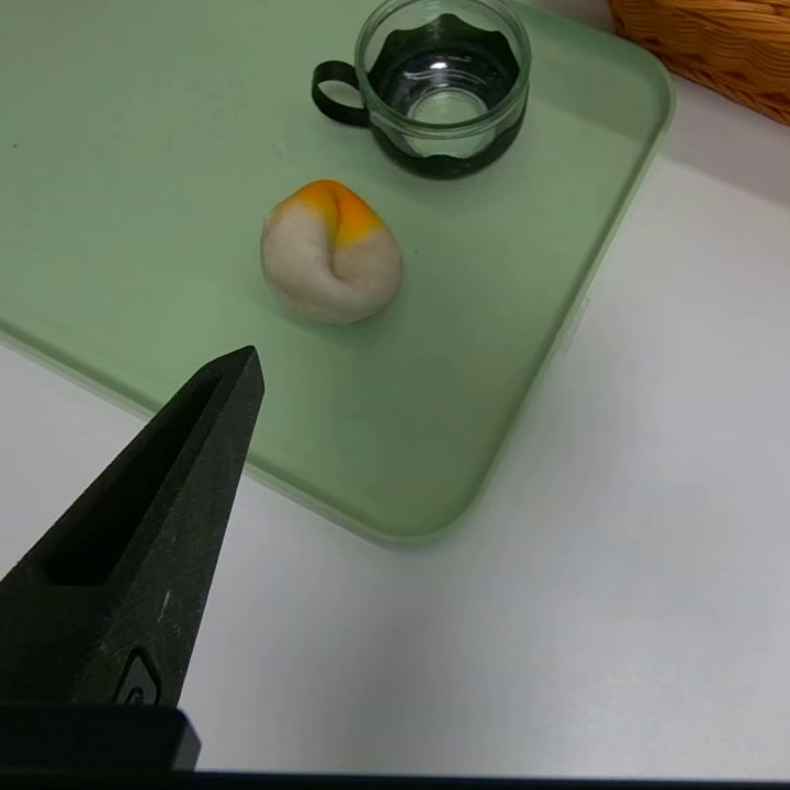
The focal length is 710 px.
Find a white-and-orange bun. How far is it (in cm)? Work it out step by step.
Location: (329, 250)
Edges: (277, 205), (380, 308)
Apparent size = sqrt((380 - 277)**2 + (308 - 205)**2) = 146 px
Physical size ~ 5.9 cm
Depth = focal length * physical size / apparent size = 710 * 5.9 / 146 = 28.7 cm
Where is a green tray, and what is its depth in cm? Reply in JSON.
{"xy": [52, 151], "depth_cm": 35.5}
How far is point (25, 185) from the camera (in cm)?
35.1
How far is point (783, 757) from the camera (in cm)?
28.1
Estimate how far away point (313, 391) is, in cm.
32.2
